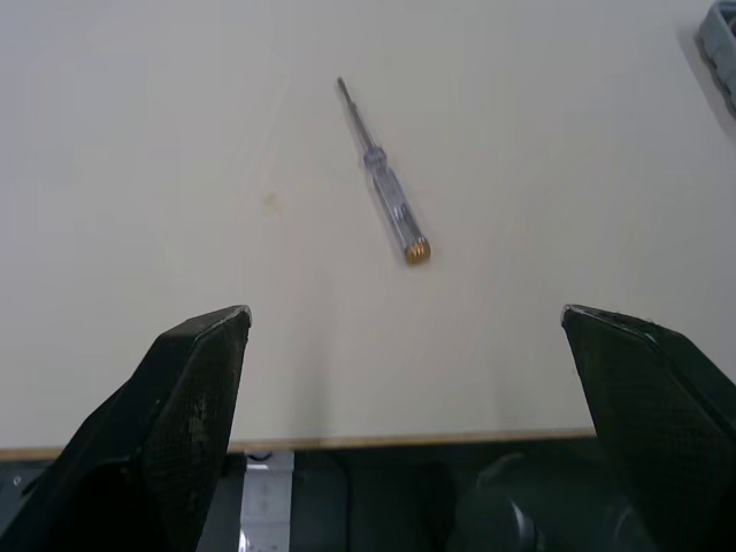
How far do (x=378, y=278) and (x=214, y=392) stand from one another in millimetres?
138

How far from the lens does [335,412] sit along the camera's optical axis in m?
0.185

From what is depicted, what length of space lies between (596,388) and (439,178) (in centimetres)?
16.9

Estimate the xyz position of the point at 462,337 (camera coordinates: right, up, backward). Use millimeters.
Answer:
(41, -27, -203)

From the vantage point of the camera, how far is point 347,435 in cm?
18.3

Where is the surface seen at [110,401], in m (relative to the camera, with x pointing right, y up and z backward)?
(-0.037, -0.018, -0.064)

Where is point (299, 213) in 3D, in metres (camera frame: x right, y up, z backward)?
(-0.035, 0.032, -0.224)

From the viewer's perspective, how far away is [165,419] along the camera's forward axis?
0.061 m

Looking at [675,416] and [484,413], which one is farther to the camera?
[484,413]

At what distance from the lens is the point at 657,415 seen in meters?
0.071

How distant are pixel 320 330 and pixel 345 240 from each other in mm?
47

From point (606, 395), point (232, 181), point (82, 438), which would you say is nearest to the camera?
point (82, 438)

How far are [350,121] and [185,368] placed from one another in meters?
0.212

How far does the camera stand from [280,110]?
0.253 m

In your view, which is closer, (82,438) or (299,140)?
(82,438)

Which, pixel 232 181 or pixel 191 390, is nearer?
pixel 191 390

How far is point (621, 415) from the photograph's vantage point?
0.080m

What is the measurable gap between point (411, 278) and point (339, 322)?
0.040 m

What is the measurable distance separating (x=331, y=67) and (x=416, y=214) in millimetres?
115

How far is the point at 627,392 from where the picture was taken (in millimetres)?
79

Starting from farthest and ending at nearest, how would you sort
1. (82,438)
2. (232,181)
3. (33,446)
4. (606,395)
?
(232,181)
(33,446)
(606,395)
(82,438)

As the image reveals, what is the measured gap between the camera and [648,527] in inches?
2.84

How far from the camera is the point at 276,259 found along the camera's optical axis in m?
0.211
